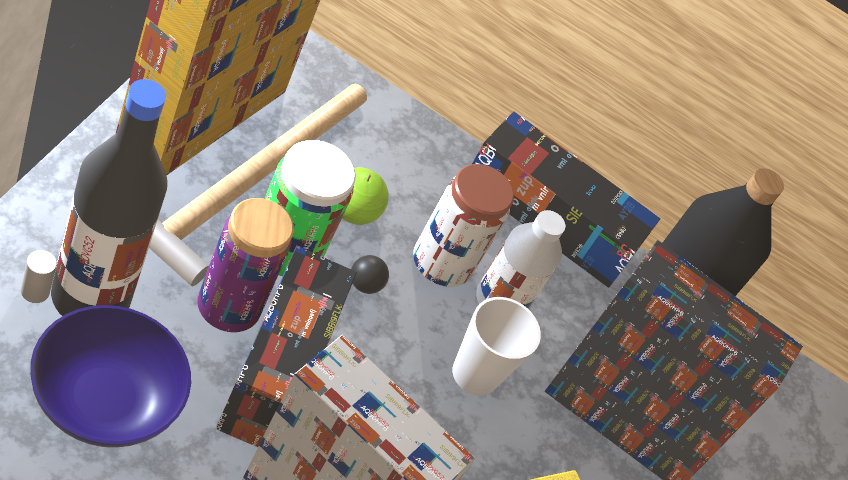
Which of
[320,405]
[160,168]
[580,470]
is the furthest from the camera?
[580,470]

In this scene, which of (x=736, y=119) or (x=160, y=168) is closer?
(x=160, y=168)

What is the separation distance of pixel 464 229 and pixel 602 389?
209 millimetres

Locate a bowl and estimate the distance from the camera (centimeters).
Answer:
[110,376], 145.3 centimeters

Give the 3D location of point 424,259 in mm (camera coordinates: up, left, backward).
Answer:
(-20, -1, -1623)

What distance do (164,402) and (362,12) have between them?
0.941 metres

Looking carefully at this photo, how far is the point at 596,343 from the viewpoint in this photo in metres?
1.521

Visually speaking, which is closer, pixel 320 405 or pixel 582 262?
pixel 320 405

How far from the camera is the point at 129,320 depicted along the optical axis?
1460 millimetres

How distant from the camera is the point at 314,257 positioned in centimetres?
149.6

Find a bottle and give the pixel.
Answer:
(114, 210)

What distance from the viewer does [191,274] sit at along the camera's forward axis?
152.6cm

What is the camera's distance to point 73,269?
1.419 meters

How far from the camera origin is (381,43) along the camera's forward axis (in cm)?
226.2

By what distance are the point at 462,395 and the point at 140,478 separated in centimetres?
34.0

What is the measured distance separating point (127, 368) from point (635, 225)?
56.6cm

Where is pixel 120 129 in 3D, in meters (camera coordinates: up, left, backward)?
(0.091, 0.251, -1.300)

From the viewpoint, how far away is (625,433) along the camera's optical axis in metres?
1.576

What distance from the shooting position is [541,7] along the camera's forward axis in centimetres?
208.3
